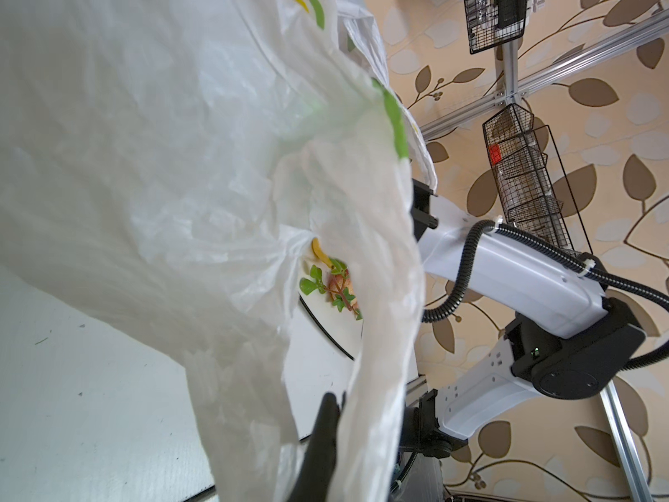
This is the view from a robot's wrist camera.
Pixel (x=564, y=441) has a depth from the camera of 64 cm.
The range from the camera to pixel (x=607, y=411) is 59 cm.
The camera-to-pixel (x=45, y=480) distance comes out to 18 cm.
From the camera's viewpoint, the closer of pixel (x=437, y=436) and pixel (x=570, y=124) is pixel (x=437, y=436).
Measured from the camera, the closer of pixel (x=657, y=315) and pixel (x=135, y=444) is pixel (x=135, y=444).
